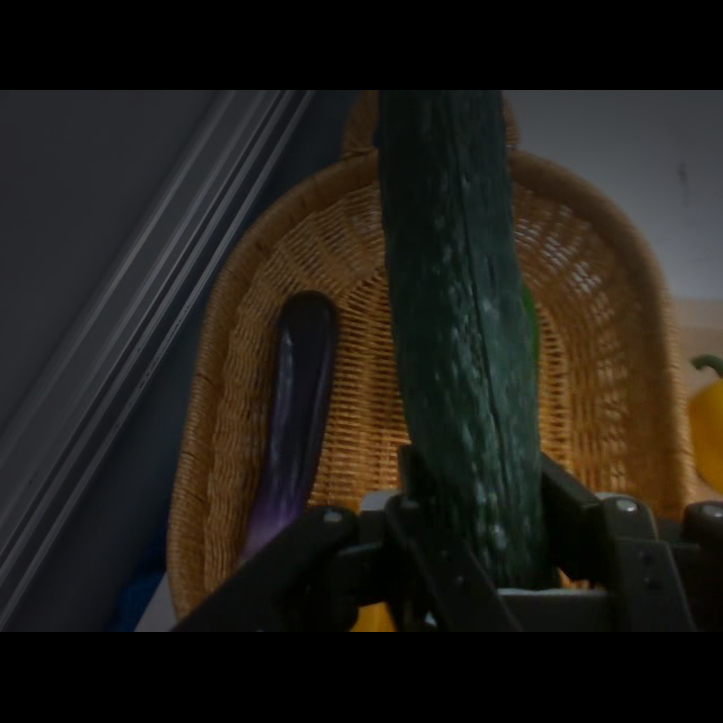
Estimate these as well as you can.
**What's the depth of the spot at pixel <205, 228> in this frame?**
~48.1 cm

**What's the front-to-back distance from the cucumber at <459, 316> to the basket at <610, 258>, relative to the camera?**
~24.4 cm

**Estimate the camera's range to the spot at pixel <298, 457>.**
~39.5 cm

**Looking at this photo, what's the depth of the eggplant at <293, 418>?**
~40.1 cm

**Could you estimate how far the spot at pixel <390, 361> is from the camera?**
~43.3 cm

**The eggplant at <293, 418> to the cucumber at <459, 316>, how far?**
~27.1 cm

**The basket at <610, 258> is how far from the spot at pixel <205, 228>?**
~27.0 cm

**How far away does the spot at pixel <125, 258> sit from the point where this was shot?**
~45.1 cm

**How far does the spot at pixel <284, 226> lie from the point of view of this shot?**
~44.6 cm

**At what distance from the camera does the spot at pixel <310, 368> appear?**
~41.1 cm

